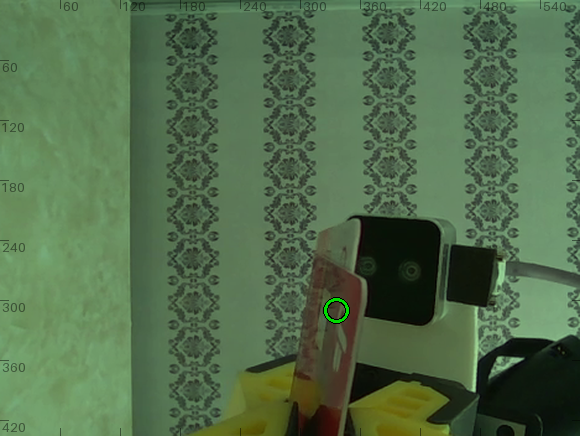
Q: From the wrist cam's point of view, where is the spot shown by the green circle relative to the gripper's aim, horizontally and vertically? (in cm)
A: Approximately 0.2 centimeters right and 2.5 centimeters up.
